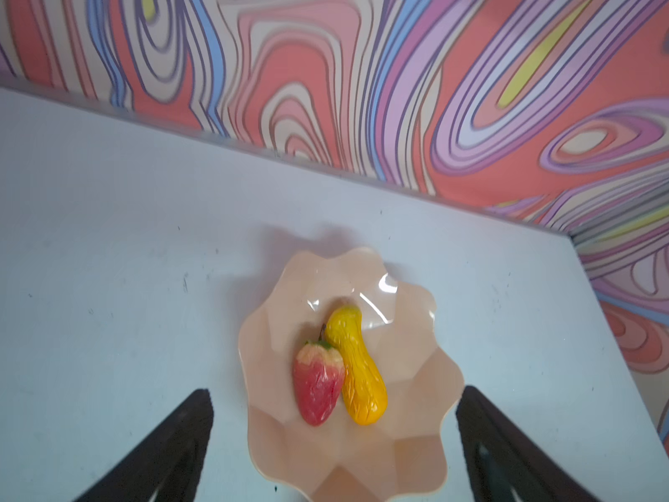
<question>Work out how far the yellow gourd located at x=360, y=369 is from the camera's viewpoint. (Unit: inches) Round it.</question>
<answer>The yellow gourd located at x=360, y=369 sits about 12 in away.</answer>
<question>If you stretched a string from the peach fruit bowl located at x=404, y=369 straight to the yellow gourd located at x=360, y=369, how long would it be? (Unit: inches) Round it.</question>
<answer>Roughly 3 in in a straight line.</answer>
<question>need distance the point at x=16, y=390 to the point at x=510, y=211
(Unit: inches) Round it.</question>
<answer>Roughly 32 in.</answer>
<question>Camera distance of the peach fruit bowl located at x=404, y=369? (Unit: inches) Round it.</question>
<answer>It's roughly 14 in from the lens.</answer>
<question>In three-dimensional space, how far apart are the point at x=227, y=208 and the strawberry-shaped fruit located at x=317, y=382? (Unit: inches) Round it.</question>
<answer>Roughly 9 in in a straight line.</answer>
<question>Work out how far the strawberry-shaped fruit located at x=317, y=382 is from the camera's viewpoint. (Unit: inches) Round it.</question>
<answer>The strawberry-shaped fruit located at x=317, y=382 sits about 11 in away.</answer>
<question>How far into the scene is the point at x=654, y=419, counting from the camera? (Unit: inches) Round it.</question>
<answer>Around 22 in.</answer>
